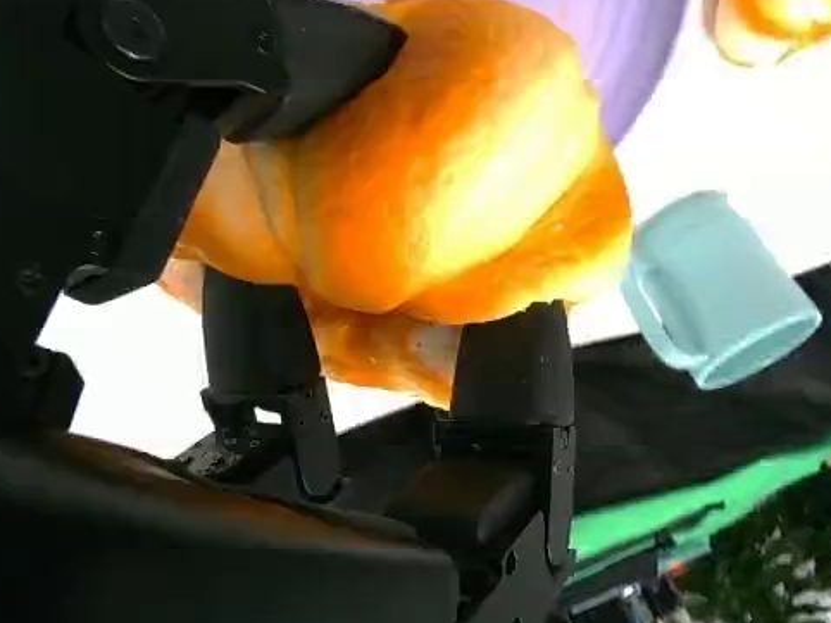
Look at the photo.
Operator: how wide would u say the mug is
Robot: 3.5 inches
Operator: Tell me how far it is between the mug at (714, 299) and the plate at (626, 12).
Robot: 7.0 inches
